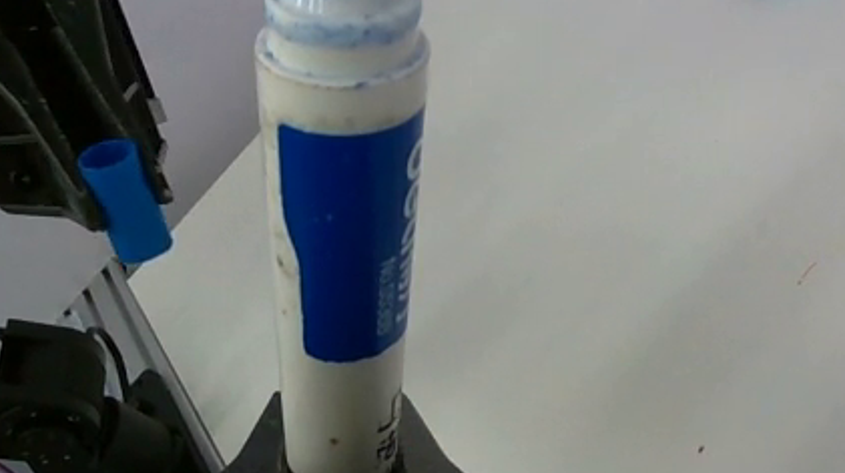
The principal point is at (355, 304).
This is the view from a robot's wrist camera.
The camera defines the axes x right, y down, z forward. What's the position of the blue label relative to it in inches?
0.0, -0.4, 2.7
